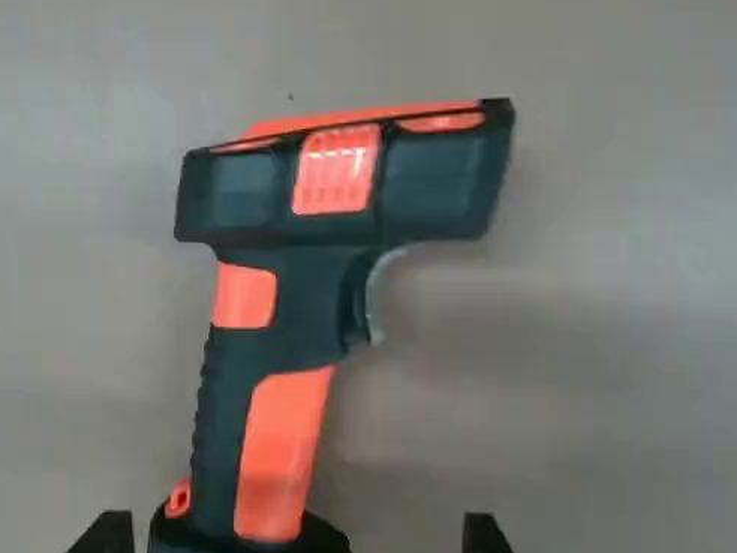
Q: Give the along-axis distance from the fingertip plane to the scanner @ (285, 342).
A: It's 27 millimeters.
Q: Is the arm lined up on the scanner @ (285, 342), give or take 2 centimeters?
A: no
